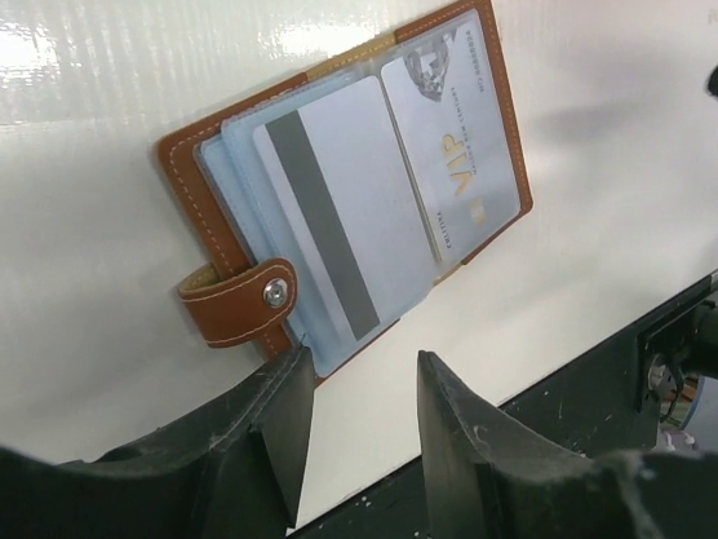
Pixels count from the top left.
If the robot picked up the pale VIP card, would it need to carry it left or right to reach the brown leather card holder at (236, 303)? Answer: Left
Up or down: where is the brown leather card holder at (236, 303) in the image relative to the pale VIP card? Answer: Down
